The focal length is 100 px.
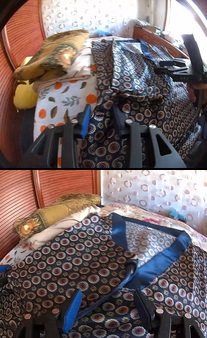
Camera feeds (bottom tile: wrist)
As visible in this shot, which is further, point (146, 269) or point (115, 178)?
point (115, 178)

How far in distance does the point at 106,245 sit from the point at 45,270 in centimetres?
14.1

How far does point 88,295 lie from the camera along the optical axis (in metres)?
0.148

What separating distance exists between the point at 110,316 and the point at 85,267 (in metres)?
0.100

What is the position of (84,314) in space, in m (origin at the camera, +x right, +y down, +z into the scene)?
(-0.028, 0.084, 0.125)

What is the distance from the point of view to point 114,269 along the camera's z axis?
0.608 ft

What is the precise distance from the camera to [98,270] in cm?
18.4

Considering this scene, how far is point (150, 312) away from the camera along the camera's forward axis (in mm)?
66

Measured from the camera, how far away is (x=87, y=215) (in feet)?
1.014

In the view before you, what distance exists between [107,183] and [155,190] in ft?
3.129

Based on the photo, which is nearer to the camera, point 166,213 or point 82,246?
point 82,246

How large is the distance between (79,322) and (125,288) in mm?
88

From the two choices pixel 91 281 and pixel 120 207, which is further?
pixel 120 207

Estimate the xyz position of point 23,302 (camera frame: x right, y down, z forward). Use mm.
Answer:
(-149, 82, 130)

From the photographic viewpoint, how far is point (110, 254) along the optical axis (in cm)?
21.3

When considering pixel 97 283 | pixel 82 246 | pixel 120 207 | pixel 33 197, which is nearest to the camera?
pixel 97 283

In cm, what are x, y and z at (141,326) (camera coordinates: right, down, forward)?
(5.1, 9.9, 10.8)

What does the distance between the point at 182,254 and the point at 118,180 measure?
197.8cm

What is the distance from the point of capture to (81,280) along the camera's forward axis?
0.168m

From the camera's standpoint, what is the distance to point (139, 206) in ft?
5.658

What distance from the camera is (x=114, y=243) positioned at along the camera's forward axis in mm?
237

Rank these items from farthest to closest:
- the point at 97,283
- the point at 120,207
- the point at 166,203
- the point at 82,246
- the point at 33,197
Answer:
the point at 166,203 > the point at 120,207 > the point at 33,197 > the point at 82,246 > the point at 97,283

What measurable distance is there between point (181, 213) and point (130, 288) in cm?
191.4
